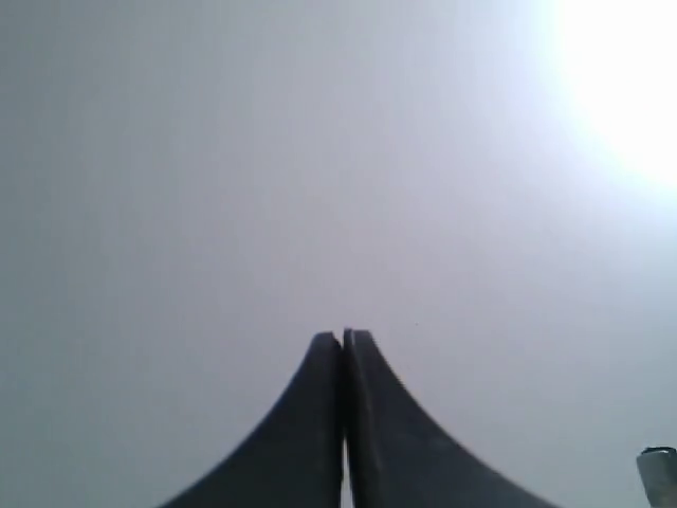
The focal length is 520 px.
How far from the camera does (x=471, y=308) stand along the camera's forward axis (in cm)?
42.1

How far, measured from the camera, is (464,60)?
0.476m

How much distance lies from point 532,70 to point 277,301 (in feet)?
1.032

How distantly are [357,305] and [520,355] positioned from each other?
5.43 inches

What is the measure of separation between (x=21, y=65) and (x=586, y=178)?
18.91 inches

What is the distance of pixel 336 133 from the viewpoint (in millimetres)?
440

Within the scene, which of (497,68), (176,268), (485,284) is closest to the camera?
(176,268)

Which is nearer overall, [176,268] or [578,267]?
[176,268]

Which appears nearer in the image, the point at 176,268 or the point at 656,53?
the point at 176,268

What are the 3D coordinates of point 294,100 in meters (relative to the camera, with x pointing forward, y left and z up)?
(0.441, 0.036, 0.110)

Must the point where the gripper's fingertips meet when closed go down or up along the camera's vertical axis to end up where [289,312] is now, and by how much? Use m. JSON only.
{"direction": "down", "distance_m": 0.031}

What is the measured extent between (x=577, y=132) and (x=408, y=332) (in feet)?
0.796

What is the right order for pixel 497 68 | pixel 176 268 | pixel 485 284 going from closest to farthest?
pixel 176 268, pixel 485 284, pixel 497 68

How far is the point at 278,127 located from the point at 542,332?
0.896ft

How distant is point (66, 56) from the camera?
42.1cm

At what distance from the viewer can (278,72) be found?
0.445m

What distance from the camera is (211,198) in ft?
1.347

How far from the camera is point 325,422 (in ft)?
0.261

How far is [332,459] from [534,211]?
1.376 feet

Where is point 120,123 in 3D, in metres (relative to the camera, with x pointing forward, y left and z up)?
(0.415, 0.171, 0.085)

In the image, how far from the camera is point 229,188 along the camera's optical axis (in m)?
0.414

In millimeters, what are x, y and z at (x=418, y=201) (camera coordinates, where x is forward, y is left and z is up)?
(437, -69, 24)

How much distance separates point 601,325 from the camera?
1.424ft

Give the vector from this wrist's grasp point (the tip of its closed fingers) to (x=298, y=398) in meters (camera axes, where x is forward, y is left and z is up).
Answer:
(-0.033, 0.008, 0.004)

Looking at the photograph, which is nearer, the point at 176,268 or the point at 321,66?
the point at 176,268

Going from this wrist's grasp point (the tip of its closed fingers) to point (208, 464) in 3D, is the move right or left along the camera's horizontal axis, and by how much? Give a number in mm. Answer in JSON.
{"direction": "left", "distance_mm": 90}

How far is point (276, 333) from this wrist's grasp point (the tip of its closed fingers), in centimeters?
28.1
